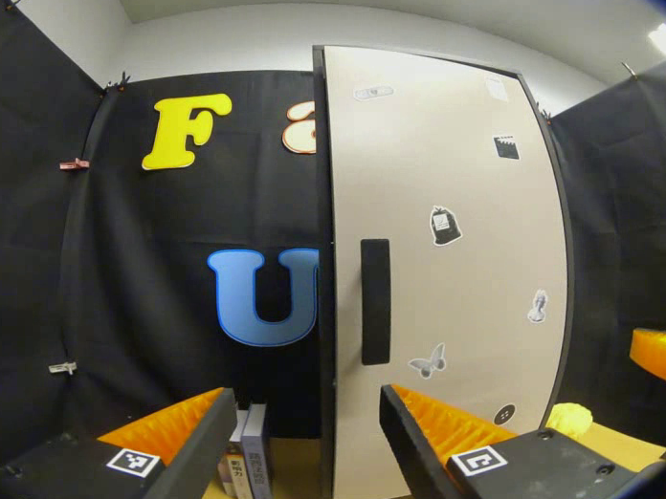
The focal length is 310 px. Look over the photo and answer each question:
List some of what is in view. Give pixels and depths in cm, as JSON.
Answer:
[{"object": "books", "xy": [255, 465], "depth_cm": 38.8}]

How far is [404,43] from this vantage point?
931 mm

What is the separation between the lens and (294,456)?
24.08 inches

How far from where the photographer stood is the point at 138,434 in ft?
0.27

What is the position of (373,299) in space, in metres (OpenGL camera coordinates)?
(0.045, -0.063, -0.331)

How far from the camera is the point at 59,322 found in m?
0.57

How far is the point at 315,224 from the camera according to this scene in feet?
2.59

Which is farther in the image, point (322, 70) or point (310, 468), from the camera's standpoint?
point (310, 468)

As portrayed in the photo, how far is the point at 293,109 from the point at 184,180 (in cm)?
40.7

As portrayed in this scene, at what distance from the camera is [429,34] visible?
3.123 feet

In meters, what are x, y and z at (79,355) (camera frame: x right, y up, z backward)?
(-0.715, -0.354, -0.603)

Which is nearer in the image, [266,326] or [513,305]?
[513,305]

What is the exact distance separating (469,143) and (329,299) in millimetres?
301

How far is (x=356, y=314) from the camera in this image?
32.9 cm

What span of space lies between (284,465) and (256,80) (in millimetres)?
1270

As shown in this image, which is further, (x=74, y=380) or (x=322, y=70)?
(x=74, y=380)

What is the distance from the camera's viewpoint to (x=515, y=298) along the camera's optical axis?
0.35 metres

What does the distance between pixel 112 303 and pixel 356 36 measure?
134.9cm
